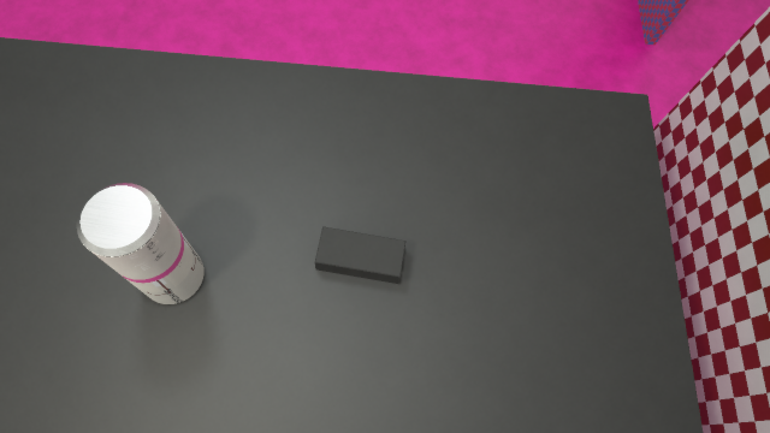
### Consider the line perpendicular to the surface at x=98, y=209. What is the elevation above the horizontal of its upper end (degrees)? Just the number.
90

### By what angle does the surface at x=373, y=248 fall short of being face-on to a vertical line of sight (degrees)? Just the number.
0

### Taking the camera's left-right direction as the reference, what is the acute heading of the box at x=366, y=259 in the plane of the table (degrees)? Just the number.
9

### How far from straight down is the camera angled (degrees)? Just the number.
24

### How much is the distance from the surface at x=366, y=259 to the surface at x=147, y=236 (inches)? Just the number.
7.3

